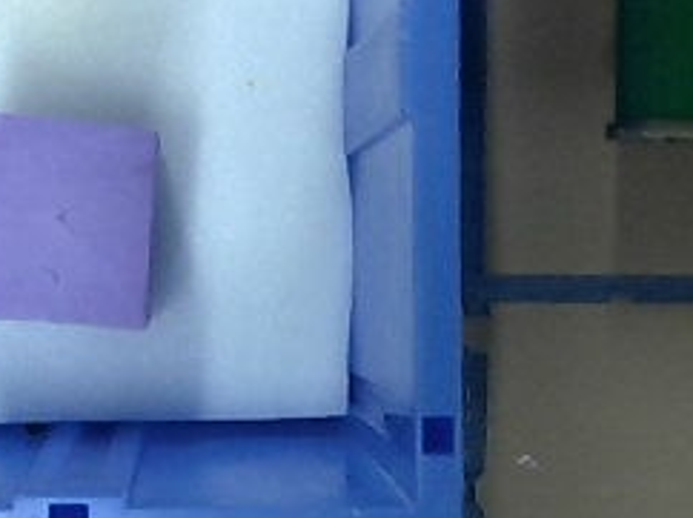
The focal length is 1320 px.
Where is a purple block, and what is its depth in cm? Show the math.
Location: (50, 216)
Edges: (44, 317), (55, 120)
Span in pixels = sqrt((55 - 44)**2 + (317 - 120)**2) = 197 px
Actual span ~ 5.6 cm
Depth = focal length * actual span / span in pixels = 1320 * 5.6 / 197 = 37.5 cm
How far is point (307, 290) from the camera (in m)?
0.440
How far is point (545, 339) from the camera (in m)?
0.470
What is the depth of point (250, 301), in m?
0.441
